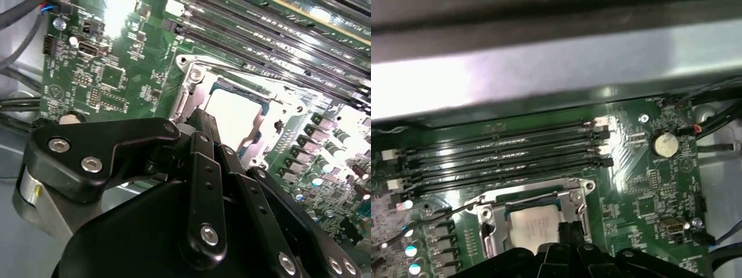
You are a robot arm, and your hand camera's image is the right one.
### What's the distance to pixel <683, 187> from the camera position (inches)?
7.6 inches

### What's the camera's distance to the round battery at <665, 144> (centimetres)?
18.4 centimetres

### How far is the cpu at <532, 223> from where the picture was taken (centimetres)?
17.4 centimetres

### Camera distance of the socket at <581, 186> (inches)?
7.2 inches

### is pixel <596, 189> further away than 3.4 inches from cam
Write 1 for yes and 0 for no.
1

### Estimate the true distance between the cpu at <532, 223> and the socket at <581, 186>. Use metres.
0.047 metres

